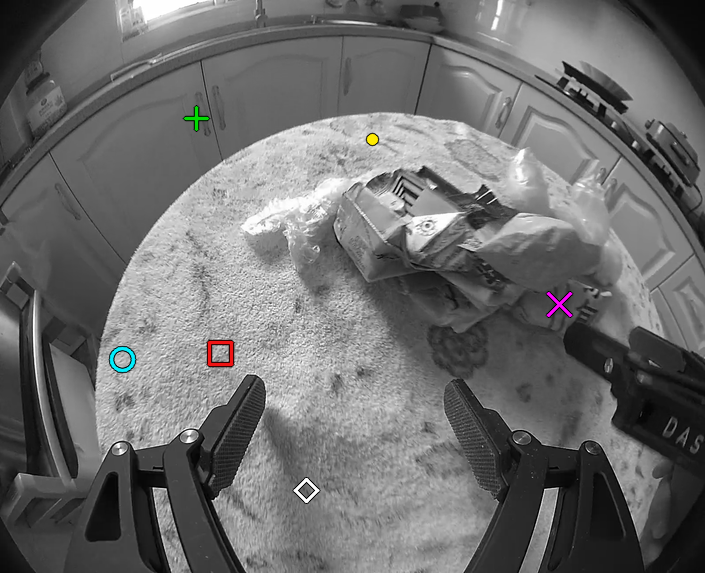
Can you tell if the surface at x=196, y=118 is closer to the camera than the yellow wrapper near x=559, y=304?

No

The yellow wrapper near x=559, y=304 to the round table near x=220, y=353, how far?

19.8 centimeters

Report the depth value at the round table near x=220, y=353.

13.4 centimeters

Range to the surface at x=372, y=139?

23.8 centimeters

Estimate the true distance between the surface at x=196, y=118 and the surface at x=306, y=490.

78.6 centimeters

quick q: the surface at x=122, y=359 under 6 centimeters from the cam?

No

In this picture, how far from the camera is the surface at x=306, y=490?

10.8 centimeters

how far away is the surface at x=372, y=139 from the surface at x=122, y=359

28.5 centimeters

